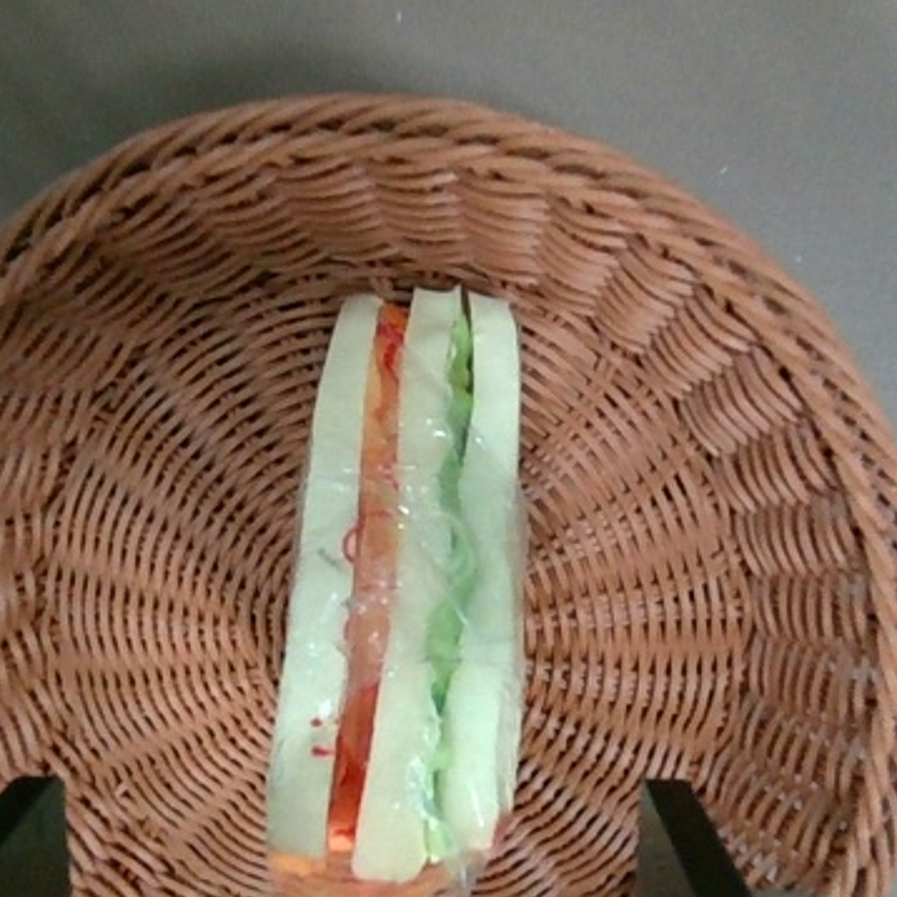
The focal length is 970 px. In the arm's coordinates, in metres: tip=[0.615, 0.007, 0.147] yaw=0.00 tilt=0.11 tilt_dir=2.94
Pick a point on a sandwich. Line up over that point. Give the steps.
Sandwich: pixel (407, 595)
Spot straight below the gripper: (383, 735)
Offset right in the picture ≈ 0.003 m
Offset up in the picture ≈ 0.022 m
Picture right, in the arm's axes = (cos(yaw), sin(yaw)) = (cos(0.00), sin(0.00)) = (1.000, 0.000)
Picture up, in the arm's axes = (-sin(yaw), cos(yaw)) = (0.000, 1.000)
Move = offset right × picture right + offset up × picture up = 0.003 × (1.000, 0.000) + 0.022 × (0.000, 1.000) = (0.003, 0.022) m
Target = tip + move = (0.615, 0.007) + (0.003, 0.022) = (0.618, 0.029) m
Distance to move = √(0.003² + 0.022²) = 0.022 m
Lined up before the move (within 0.02 m)? 0.022 ≥ 0.02, so no
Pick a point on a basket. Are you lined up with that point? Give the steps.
Basket: pixel (752, 595)
Spot straight below the gripper: (383, 735)
Offset right in the picture ≈ 0.092 m
Offset up in the picture ≈ 0.002 m
Picture right, in the arm's axes = (cos(yaw), sin(yaw)) = (cos(0.00), sin(0.00)) = (1.000, 0.000)
Picture up, in the arm's axes = (-sin(yaw), cos(yaw)) = (0.000, 1.000)
Move = offset right × picture right + offset up × picture up = 0.092 × (1.000, 0.000) + 0.002 × (0.000, 1.000) = (0.092, 0.002) m
Target = tip + move = (0.615, 0.007) + (0.092, 0.002) = (0.707, 0.009) m
Distance to move = √(0.092² + 0.002²) = 0.092 m
Lined up (within 0.02 m)? 0.092 ≥ 0.02, so no
